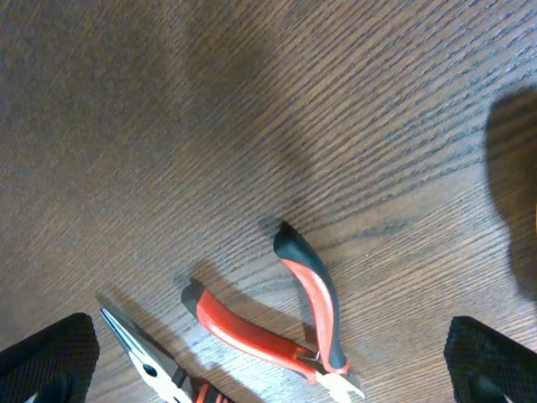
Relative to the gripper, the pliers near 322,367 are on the right.
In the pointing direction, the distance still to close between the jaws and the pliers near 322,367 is 60 millimeters.
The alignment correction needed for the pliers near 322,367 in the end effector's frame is 26 millimeters to the right and 82 millimeters down.
